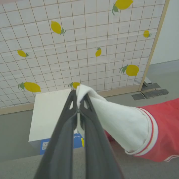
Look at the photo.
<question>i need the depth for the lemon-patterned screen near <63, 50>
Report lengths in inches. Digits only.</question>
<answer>22.2</answer>
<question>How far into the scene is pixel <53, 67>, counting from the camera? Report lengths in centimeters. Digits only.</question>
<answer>61.4</answer>
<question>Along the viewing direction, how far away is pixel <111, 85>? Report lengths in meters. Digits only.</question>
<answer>0.812</answer>
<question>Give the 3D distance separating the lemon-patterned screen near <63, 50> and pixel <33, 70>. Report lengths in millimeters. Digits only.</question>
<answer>192</answer>
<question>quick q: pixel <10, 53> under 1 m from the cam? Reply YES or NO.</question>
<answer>YES</answer>
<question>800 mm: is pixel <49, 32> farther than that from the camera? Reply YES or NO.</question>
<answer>NO</answer>
